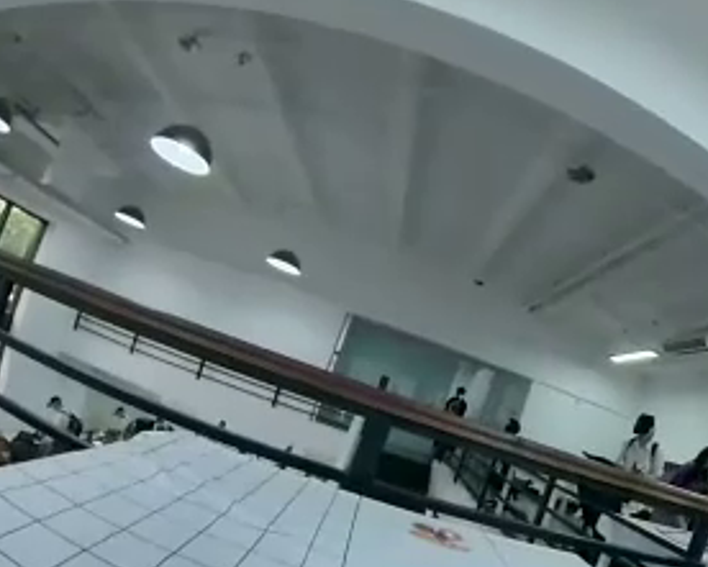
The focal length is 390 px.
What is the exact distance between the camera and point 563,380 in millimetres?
4491

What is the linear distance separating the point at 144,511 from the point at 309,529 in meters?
0.233

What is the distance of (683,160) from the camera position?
1106 millimetres

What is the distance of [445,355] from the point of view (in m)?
4.807

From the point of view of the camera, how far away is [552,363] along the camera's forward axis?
4.600 meters

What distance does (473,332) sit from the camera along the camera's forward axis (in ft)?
15.977

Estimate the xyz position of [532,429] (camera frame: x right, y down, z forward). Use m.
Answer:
(2.228, 1.804, 4.300)

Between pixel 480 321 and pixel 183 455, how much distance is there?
4677 mm

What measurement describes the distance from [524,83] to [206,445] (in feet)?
4.725

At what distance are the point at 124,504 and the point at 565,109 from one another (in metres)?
1.582

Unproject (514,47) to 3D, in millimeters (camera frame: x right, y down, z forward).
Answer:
(459, -791, 1166)

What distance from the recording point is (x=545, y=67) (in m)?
1.166

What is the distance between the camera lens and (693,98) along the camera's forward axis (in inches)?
43.19

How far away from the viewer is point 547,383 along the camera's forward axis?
14.776 ft

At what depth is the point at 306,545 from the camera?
1.505 ft

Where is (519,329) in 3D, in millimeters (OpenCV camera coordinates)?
(2163, 546, 4819)

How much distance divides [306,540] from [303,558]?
57 millimetres
